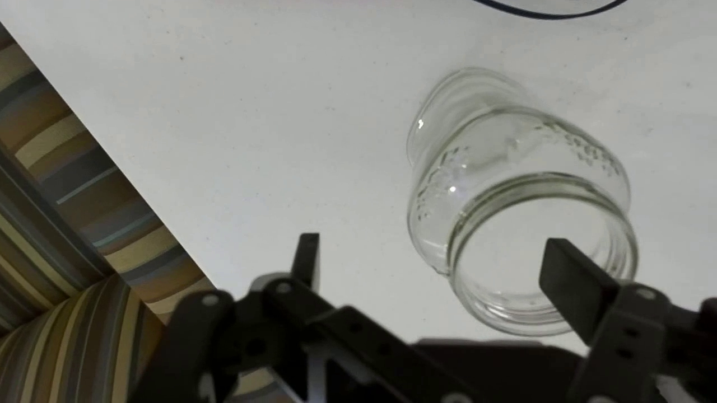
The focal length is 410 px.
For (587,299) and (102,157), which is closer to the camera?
(587,299)

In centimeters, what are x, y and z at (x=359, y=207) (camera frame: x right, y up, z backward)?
(0.0, -0.3, -32.5)

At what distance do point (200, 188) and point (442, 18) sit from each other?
223 millimetres

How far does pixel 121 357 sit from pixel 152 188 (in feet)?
1.044

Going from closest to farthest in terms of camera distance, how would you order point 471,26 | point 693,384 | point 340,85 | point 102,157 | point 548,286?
point 693,384, point 548,286, point 471,26, point 340,85, point 102,157

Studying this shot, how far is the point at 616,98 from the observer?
0.871 ft

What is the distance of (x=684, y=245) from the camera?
30.8 cm

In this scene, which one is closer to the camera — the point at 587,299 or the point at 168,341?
the point at 168,341

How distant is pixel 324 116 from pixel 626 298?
8.85 inches

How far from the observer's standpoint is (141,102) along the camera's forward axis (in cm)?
30.6

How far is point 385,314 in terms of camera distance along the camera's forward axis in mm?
371

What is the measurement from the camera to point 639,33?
248 mm

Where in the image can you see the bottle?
(518, 184)

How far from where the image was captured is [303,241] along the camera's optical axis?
0.144m

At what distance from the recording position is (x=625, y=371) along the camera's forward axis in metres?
0.079

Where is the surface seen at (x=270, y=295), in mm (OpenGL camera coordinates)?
(-23, -25, -109)

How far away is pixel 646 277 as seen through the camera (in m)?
0.324

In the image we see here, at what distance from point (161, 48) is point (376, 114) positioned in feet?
0.514
